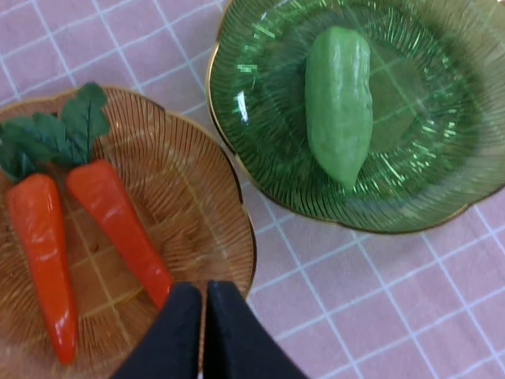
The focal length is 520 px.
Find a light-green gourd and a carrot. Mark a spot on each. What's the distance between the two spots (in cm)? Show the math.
Light-green gourd: at (336, 69), depth ≈ 38.7 cm
Carrot: at (33, 198), depth ≈ 38.1 cm
Gap across the image ≈ 24.2 cm
Depth gap = 38.7 - 38.1 = 0.6 cm
Total distance = √(gap across the image² + depth gap²) = √(24.2² + 0.6²) = 24.2 cm
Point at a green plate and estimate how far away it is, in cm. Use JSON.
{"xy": [457, 55], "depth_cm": 42.9}
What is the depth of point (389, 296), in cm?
39.1
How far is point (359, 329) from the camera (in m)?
0.39
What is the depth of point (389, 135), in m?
0.42
